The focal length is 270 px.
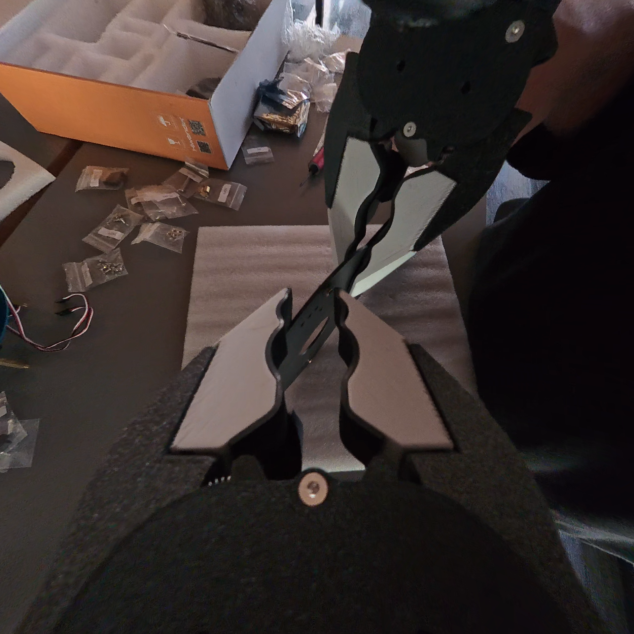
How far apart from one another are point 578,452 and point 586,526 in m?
0.055

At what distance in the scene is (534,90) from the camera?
0.475 feet

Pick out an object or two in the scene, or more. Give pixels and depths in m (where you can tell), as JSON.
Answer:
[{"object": "red-white-black wire", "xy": [80, 326]}, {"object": "thin black metal plate", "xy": [310, 331]}, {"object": "red screwdriver", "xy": [317, 161]}, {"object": "white foam sheet", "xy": [247, 261], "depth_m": 0.322}, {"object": "dark table", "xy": [120, 360], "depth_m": 0.275}]

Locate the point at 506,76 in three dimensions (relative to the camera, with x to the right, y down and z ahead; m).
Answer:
(0.075, -0.095, 0.105)

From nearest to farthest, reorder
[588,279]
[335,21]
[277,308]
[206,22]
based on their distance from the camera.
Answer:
[277,308] → [588,279] → [206,22] → [335,21]

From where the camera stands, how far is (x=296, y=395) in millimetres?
270

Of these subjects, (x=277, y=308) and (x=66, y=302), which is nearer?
(x=277, y=308)

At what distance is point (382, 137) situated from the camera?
0.456 feet

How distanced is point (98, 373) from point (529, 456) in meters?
0.414

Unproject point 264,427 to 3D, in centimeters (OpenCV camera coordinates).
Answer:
(-1.4, 2.8, 6.8)

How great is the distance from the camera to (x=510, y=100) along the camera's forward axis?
0.108 m

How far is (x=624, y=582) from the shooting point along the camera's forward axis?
1.088m

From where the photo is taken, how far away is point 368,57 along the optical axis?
122 mm

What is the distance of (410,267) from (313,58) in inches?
16.87

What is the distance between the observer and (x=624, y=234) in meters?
0.165

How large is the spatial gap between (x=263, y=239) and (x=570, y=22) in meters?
0.284

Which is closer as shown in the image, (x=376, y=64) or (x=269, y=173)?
(x=376, y=64)

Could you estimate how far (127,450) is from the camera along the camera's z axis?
0.062m
